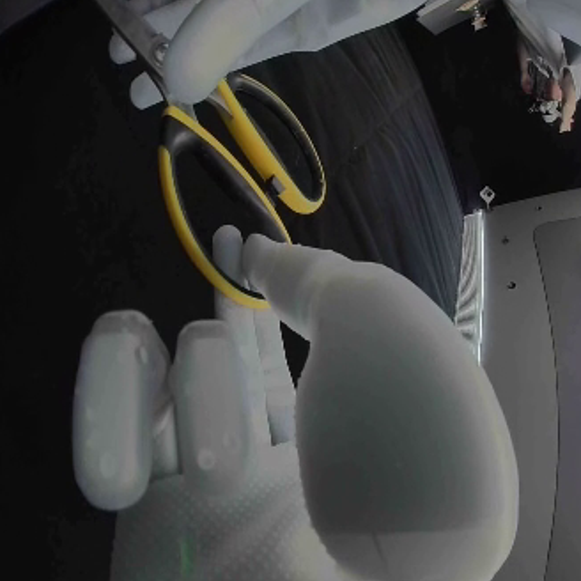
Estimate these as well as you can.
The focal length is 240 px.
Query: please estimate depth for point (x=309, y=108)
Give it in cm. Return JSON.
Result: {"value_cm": 67.2}
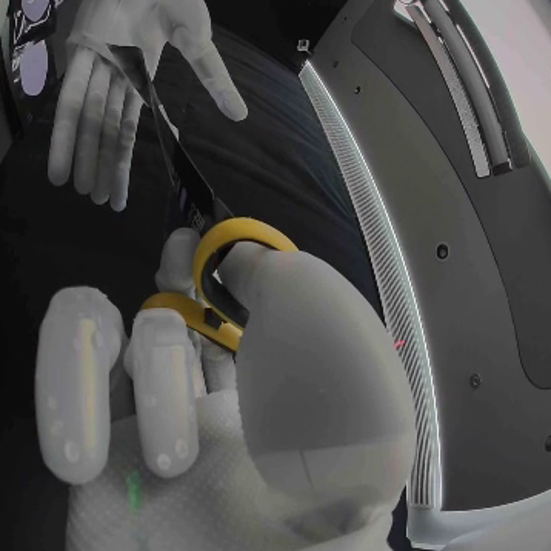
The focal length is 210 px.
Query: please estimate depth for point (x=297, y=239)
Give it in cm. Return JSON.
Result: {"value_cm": 96.5}
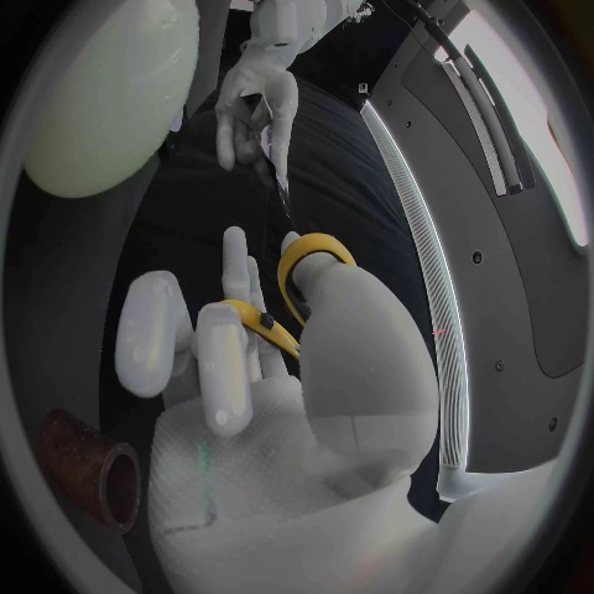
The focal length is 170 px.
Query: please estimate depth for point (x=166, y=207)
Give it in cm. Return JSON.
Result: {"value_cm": 49.6}
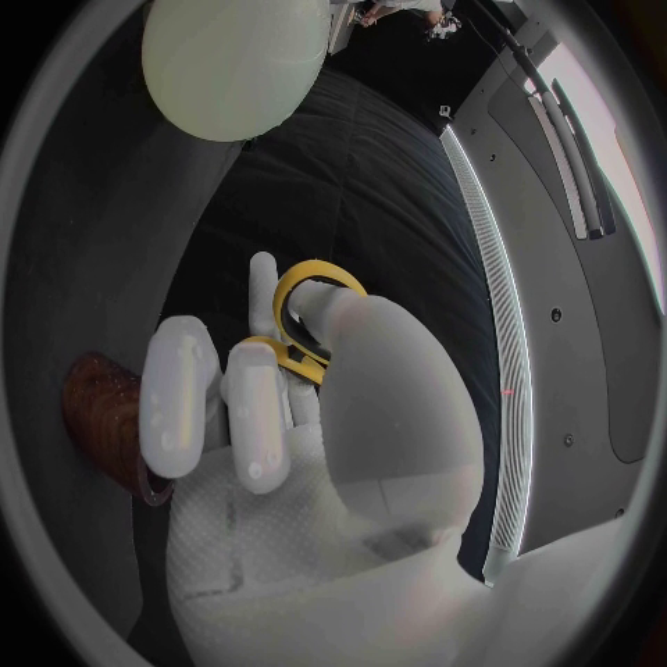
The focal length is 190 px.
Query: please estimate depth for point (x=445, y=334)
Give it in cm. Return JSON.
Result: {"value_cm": 85.3}
